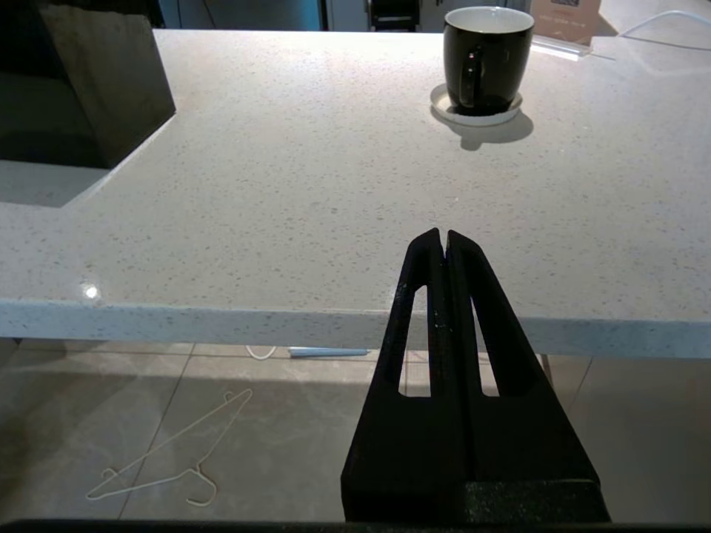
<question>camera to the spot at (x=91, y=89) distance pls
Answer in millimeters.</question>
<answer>441</answer>
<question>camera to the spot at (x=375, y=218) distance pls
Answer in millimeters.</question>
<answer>399</answer>
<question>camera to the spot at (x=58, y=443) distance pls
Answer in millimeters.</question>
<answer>1218</answer>
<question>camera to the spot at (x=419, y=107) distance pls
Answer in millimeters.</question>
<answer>556</answer>
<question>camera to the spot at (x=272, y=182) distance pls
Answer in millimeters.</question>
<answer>448</answer>
